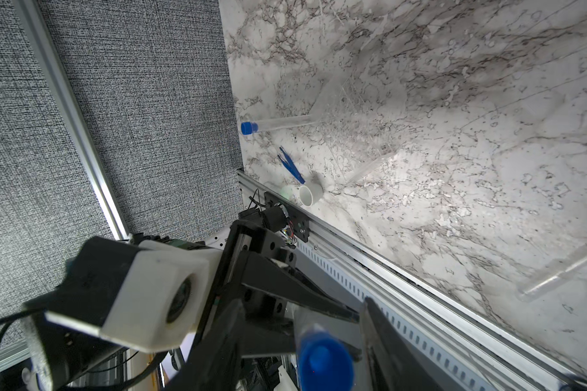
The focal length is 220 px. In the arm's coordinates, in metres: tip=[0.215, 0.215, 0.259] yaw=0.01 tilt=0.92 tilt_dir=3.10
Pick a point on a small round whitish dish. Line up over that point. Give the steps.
Small round whitish dish: at (310, 192)
Spot straight below the gripper: (480, 176)
Error right in the picture ≈ -0.234 m
Error up in the picture ≈ -0.095 m
Picture right, in the arm's axes = (cos(yaw), sin(yaw)) = (cos(0.01), sin(0.01)) = (1.000, 0.010)
Picture up, in the arm's axes = (-sin(yaw), cos(yaw)) = (-0.010, 1.000)
Move = error right · picture right + error up · picture up = -0.234 · (1.000, 0.010) + (-0.095) · (-0.010, 1.000) = (-0.233, -0.097) m
Goal = tip + move = (0.215, 0.215) + (-0.233, -0.097) = (-0.018, 0.118) m
Length of the move = √((-0.233)² + (-0.097)²) = 0.252 m
Lined up to begin with (within 0.02 m)? 0.252 ≥ 0.02, so no
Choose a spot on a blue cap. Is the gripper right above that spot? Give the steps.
Blue cap: at (249, 128)
Spot straight below the gripper: (480, 176)
Error right in the picture ≈ -0.216 m
Error up in the picture ≈ 0.034 m
Picture right, in the arm's axes = (cos(yaw), sin(yaw)) = (cos(0.01), sin(0.01)) = (1.000, 0.010)
Picture up, in the arm's axes = (-sin(yaw), cos(yaw)) = (-0.010, 1.000)
Move = error right · picture right + error up · picture up = -0.216 · (1.000, 0.010) + 0.034 · (-0.010, 1.000) = (-0.216, 0.032) m
Goal = tip + move = (0.215, 0.215) + (-0.216, 0.032) = (-0.001, 0.247) m
Length of the move = √((-0.216)² + 0.032²) = 0.218 m
Lined up (within 0.02 m)? 0.218 ≥ 0.02, so no
